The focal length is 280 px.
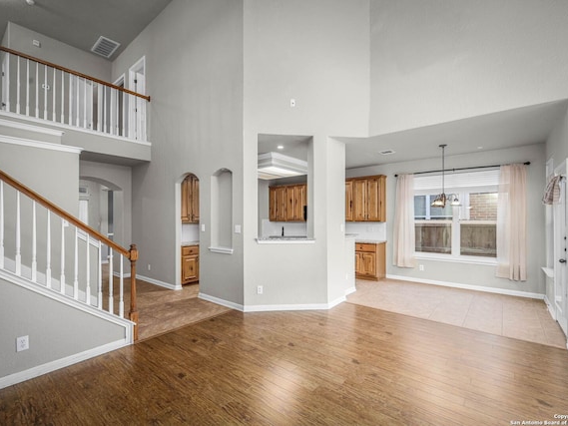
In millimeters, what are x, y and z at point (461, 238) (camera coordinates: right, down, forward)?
(3624, 532, 5815)

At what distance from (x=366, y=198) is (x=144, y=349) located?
5.40 metres

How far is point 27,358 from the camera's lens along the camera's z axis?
2.34 m

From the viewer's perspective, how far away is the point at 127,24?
6055mm

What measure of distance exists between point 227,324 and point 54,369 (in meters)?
1.79

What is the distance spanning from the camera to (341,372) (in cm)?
256

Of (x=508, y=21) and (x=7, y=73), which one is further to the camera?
(x=7, y=73)

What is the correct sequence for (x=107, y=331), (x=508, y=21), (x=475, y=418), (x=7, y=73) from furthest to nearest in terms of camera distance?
(x=7, y=73) > (x=508, y=21) > (x=107, y=331) > (x=475, y=418)

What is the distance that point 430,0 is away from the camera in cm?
385

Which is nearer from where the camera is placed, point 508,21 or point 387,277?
point 508,21

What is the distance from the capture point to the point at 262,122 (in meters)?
4.16

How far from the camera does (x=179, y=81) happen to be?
526 cm

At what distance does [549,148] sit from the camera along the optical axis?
449 centimetres

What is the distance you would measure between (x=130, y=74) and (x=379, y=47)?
5747 millimetres

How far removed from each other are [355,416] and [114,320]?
2487 millimetres

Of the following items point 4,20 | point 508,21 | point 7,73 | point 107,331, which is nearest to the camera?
point 107,331

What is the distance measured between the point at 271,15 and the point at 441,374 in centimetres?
496

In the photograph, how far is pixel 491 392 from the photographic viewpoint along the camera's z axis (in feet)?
7.56

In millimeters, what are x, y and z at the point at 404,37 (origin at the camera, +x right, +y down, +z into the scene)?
(1729, -2522, 4063)

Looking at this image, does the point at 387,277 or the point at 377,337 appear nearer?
the point at 377,337

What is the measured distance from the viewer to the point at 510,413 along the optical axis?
206 cm

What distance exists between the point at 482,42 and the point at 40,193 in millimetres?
5561

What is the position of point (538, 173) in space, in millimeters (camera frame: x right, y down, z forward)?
(4417, -693, 4982)
